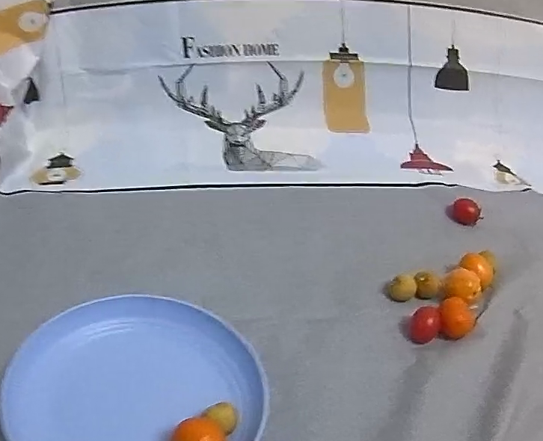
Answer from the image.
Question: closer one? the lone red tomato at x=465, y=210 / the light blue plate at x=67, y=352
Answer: light blue plate

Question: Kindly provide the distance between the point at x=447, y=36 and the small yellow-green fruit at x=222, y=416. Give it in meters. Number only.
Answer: 0.626

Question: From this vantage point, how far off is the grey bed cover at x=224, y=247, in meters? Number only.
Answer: 0.561

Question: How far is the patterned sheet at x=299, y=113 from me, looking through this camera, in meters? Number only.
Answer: 0.767

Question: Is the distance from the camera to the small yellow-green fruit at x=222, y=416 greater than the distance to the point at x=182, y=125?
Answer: no

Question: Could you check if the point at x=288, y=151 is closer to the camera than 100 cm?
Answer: yes

